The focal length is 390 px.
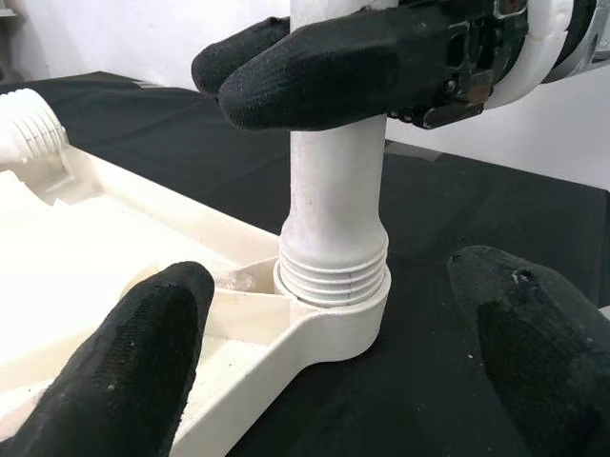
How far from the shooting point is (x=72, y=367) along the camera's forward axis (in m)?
0.061

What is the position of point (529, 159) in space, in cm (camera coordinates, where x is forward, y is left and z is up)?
(37.4, -20.9, 6.5)

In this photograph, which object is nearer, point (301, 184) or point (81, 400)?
point (81, 400)

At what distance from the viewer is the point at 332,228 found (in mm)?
160

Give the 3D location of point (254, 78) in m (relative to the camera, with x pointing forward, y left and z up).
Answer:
(0.090, 0.013, 0.034)

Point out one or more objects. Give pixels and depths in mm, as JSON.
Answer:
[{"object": "threaded collar", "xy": [334, 268], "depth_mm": 168}]

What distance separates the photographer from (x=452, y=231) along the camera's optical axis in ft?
0.934

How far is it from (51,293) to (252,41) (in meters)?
0.171

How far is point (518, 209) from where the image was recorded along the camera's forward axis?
12.31 inches

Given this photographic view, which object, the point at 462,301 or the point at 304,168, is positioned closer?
the point at 462,301

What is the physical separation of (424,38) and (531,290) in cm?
6.4

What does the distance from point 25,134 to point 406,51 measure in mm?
305

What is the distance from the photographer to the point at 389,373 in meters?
0.187

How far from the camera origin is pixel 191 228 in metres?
0.260

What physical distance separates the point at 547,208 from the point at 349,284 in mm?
232

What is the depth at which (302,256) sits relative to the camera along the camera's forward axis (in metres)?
0.170

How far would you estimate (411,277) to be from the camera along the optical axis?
24.0 centimetres
